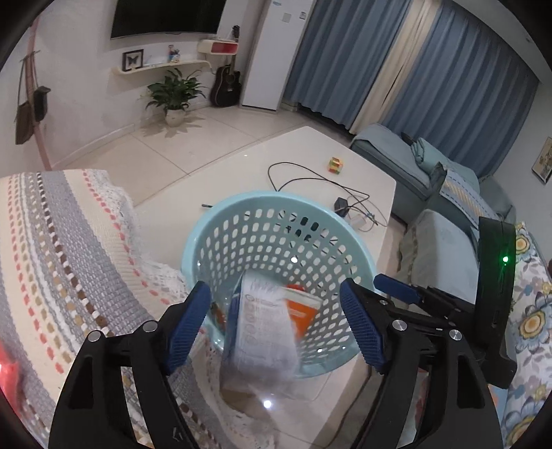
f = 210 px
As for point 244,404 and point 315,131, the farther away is point 315,131.
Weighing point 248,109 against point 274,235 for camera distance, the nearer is point 274,235.
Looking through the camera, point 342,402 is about 61 centimeters away.
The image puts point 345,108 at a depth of 209 centimeters.
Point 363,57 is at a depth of 161 centimeters.
